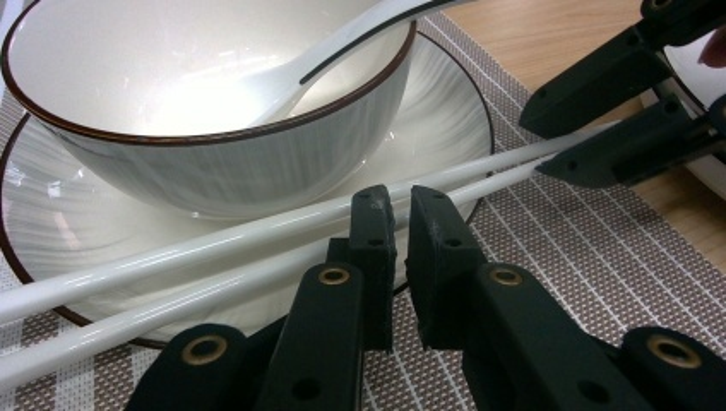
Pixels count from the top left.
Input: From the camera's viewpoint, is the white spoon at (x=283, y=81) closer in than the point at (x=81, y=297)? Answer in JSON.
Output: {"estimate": false}
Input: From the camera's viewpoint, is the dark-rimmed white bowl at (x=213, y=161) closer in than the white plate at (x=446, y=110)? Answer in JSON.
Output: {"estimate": true}
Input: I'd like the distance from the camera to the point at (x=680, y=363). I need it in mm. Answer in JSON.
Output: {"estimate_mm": 52}
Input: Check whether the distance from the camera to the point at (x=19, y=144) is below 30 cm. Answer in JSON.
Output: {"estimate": true}
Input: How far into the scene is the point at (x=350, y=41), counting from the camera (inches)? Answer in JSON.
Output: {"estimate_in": 4.4}
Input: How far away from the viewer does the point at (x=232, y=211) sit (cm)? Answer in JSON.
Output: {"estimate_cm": 9.4}
